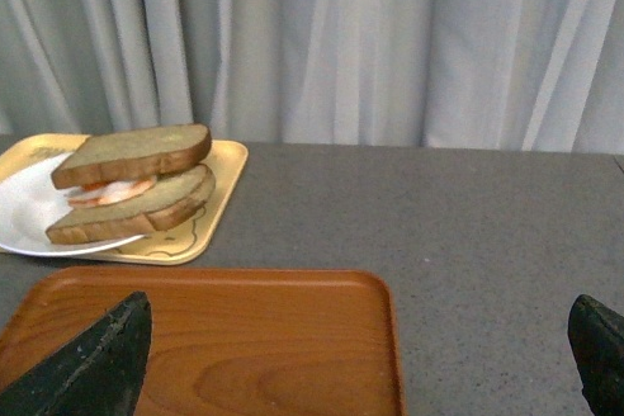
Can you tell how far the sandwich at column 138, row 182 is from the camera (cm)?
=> 49.1cm
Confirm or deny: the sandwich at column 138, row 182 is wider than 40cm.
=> no
